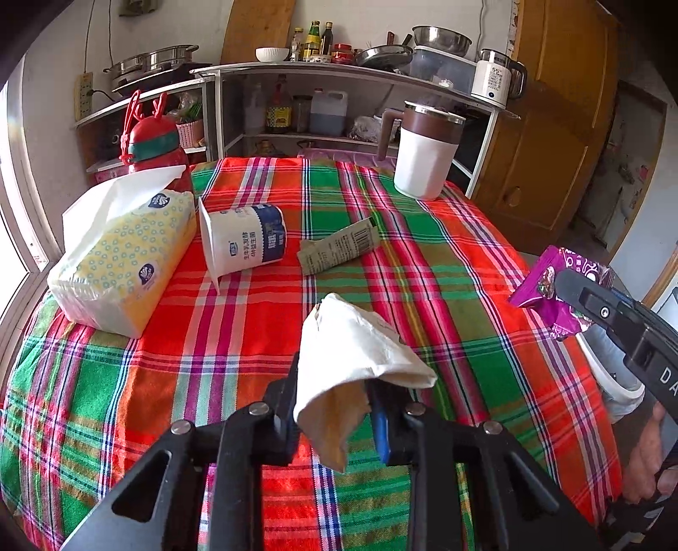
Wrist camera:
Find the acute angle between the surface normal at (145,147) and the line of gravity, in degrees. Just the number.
77
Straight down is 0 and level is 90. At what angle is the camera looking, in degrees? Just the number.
47
